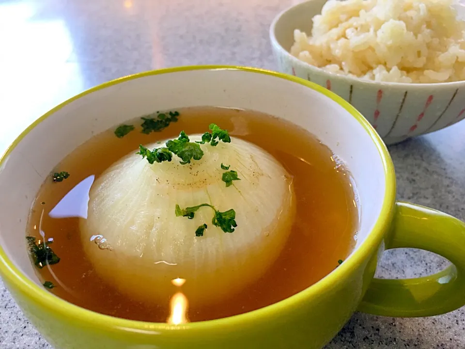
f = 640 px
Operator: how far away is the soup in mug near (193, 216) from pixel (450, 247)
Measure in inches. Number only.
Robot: 2.8
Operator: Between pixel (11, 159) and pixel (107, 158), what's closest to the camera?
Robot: pixel (11, 159)
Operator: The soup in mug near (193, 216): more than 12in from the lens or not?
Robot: no
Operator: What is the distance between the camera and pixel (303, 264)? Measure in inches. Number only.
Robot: 7.7
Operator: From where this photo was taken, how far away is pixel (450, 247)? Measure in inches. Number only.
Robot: 6.5
